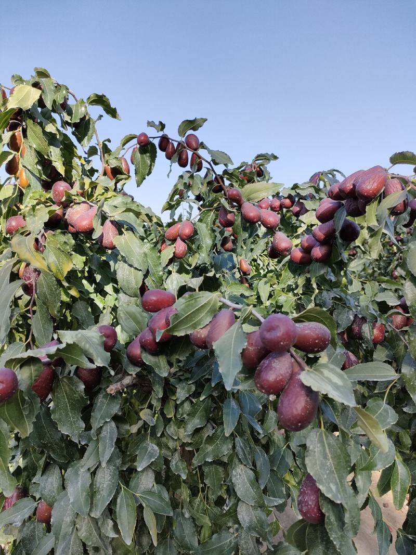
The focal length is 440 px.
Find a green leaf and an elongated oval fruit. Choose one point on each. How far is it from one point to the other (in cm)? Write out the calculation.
Green leaf: pixel (230, 353), depth ≈ 28.0 cm
Elongated oval fruit: pixel (297, 404), depth ≈ 28.3 cm
Offset across the image ≈ 5.5 cm
Depth offset = 28.3 - 28.0 = 0.3 cm
Total distance = √(offset across the image² + depth offset²) = √(5.5² + 0.3²) = 5.5 cm
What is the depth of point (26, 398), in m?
0.325
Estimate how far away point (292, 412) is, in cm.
28.2
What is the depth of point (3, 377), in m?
0.294
